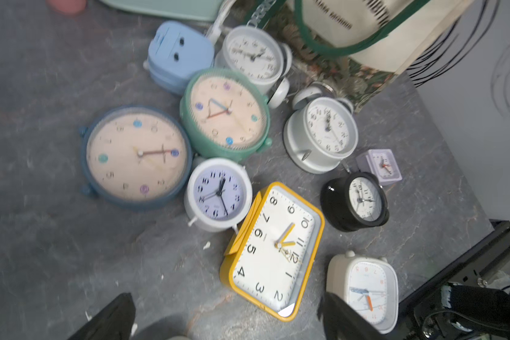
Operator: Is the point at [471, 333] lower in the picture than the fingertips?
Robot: yes
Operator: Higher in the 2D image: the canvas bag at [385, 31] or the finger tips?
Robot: the canvas bag at [385, 31]
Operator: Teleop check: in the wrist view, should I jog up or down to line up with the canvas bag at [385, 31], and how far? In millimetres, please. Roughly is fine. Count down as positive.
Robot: -137
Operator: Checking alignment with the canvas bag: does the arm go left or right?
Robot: right
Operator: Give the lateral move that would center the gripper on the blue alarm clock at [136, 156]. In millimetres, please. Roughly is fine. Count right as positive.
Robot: -113
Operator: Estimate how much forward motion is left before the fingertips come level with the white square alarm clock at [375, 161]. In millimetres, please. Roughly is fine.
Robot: 285
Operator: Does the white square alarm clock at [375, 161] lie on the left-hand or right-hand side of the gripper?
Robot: right
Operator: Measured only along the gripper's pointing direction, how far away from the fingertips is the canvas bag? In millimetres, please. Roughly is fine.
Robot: 271
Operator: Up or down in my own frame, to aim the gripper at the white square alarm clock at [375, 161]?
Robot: down
